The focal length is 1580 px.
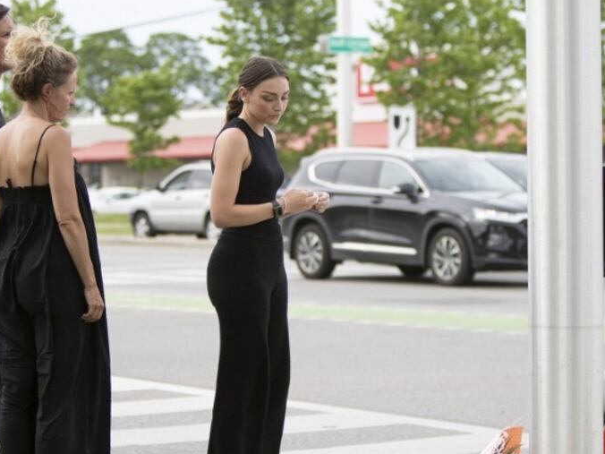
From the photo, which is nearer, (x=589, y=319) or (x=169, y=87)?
(x=589, y=319)

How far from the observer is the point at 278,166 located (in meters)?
6.44

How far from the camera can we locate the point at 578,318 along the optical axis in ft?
16.5

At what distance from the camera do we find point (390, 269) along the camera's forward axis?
24536mm

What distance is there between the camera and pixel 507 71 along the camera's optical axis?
5654cm

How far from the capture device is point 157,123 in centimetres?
7151

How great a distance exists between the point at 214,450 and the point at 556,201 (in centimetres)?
200

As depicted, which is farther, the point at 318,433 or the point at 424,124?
the point at 424,124

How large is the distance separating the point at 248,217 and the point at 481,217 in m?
14.0

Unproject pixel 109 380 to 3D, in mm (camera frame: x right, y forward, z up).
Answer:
(-731, 6016, -580)

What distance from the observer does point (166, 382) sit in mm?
11381

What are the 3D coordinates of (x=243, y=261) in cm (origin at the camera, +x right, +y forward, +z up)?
(-23, 629, -14)

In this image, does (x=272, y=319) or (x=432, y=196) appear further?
(x=432, y=196)

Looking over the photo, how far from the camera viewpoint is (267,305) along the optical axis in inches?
248

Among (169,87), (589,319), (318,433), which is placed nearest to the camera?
(589,319)

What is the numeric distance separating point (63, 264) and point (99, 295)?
0.60 ft

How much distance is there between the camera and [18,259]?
5.99m

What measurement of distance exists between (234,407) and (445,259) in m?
14.4

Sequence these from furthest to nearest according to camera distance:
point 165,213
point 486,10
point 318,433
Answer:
point 486,10 > point 165,213 > point 318,433

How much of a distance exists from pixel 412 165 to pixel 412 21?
3080 centimetres

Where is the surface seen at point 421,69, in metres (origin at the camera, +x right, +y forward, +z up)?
(3.94, 52.07, 5.19)

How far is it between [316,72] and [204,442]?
50240 mm

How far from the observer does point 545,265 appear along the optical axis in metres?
5.06
